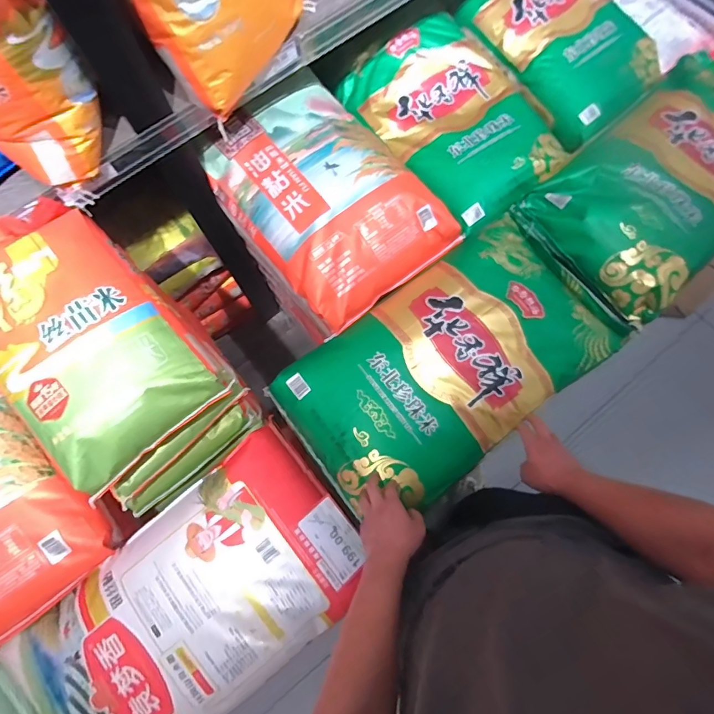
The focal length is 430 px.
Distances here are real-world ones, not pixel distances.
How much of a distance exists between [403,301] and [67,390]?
59.6 cm

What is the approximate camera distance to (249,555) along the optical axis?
747 mm

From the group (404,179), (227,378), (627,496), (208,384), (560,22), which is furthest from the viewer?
(560,22)

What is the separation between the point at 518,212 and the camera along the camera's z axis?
0.918 meters

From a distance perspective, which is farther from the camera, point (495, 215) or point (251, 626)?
point (495, 215)

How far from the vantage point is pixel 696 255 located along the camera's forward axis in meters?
0.819

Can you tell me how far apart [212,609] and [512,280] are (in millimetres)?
816

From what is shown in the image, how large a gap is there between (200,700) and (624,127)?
4.324ft

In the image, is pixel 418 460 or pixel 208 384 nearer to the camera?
pixel 208 384

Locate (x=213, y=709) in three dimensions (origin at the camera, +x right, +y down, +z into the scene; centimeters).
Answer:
(-23.7, 58.2, 70.5)

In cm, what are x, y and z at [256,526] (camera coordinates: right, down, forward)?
(-17.9, 30.3, 76.2)

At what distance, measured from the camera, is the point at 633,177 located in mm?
867

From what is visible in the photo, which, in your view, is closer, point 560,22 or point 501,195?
point 501,195

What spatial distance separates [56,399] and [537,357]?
0.822 meters

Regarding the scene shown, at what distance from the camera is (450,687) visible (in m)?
0.299

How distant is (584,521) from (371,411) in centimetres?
37.3

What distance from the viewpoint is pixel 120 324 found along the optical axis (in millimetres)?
673

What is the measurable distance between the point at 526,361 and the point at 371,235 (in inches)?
15.21

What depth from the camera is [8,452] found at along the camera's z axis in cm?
74.9

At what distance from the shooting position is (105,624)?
2.375 ft

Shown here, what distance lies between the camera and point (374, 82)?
40.11 inches

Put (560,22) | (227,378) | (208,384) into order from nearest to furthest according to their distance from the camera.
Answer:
(208,384) → (227,378) → (560,22)

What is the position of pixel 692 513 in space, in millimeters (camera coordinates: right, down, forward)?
(346, 162, 440)
